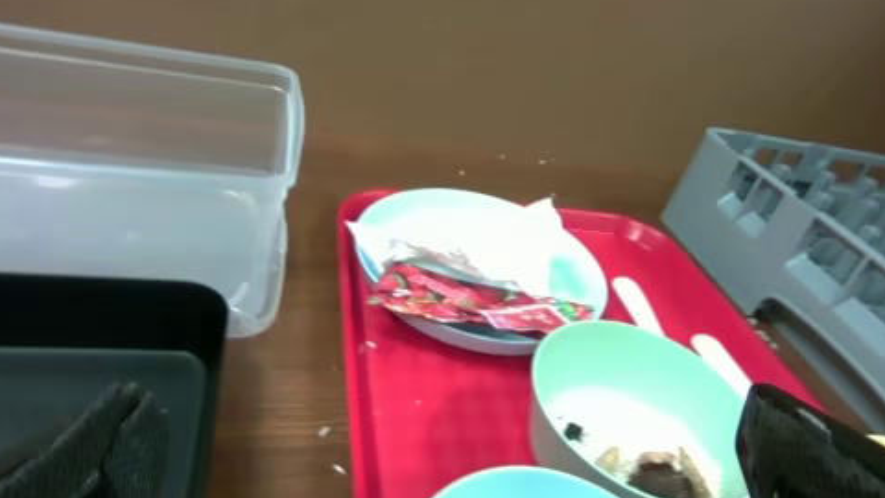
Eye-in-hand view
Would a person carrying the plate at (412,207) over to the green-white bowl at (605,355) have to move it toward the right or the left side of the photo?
right
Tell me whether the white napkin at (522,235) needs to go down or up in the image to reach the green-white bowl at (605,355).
down
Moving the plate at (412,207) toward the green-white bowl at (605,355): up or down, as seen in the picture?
down
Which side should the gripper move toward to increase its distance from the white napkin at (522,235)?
left
